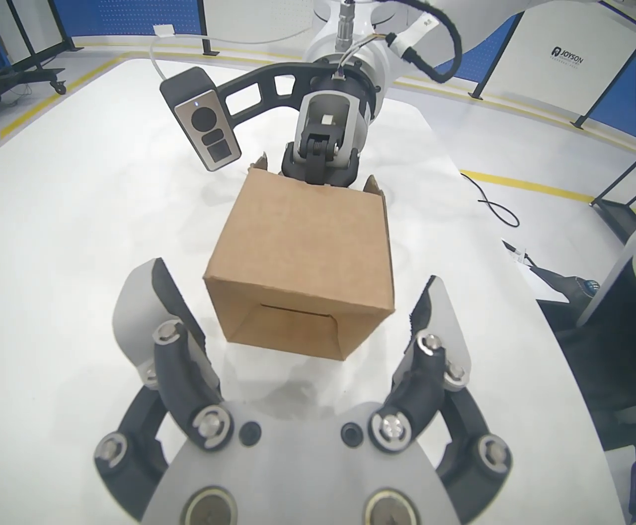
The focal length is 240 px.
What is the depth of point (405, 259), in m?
0.227
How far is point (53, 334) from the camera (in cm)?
14.2
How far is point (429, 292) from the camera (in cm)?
10.2
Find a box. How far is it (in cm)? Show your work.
Pixel: (299, 276)
Edge pixels: (211, 257), (391, 270)
Apparent span = √((391 − 211)² + (270 − 257)²) = 180 px
Actual span ≈ 7.7 cm
Distance from the camera = focal length × actual span / apparent span = 240 × 7.7 / 180 = 10.3 cm
